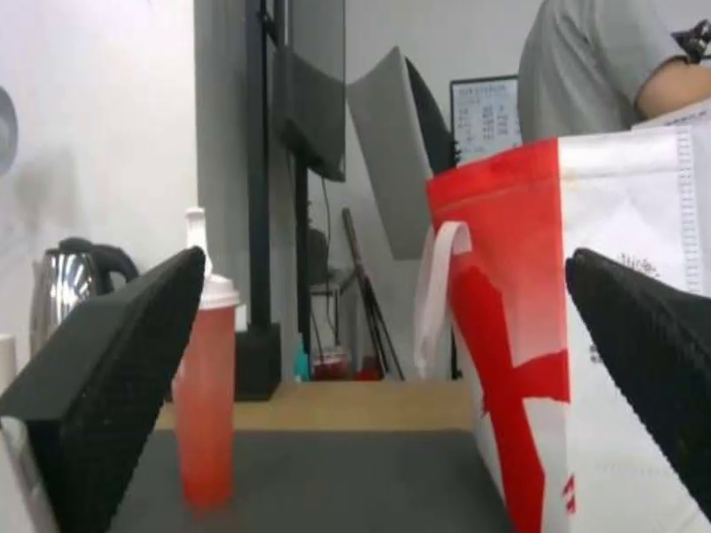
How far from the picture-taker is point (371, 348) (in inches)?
119.96

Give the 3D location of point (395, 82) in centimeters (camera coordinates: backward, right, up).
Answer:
(-171.6, 15.9, 55.2)

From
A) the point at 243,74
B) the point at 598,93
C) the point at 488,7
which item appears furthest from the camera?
the point at 488,7

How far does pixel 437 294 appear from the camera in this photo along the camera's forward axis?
410mm

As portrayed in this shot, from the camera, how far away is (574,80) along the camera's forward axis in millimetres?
1016

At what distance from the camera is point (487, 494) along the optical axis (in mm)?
498

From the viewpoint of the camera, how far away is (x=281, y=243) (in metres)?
1.355

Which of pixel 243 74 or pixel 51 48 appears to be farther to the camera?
pixel 243 74

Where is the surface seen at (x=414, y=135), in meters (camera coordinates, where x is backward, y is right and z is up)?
(-1.729, 0.235, 0.394)

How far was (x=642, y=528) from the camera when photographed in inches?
12.27

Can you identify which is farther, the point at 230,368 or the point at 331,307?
the point at 331,307

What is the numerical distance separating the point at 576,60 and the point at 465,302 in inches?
32.45

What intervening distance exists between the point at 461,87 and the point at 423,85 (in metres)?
0.973

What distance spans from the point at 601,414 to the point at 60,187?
41.30 inches

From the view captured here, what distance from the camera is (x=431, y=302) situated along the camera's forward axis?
415mm

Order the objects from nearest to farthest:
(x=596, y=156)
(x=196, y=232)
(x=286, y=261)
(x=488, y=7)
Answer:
(x=596, y=156), (x=196, y=232), (x=286, y=261), (x=488, y=7)

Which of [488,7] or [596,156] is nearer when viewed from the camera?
[596,156]

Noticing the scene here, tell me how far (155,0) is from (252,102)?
0.249m

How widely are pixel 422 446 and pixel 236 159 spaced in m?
0.741

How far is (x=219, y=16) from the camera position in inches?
39.85

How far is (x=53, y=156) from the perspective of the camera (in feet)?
3.037

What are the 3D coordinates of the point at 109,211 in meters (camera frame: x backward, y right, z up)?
(-0.925, -0.534, 0.090)

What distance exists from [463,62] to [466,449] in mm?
2486
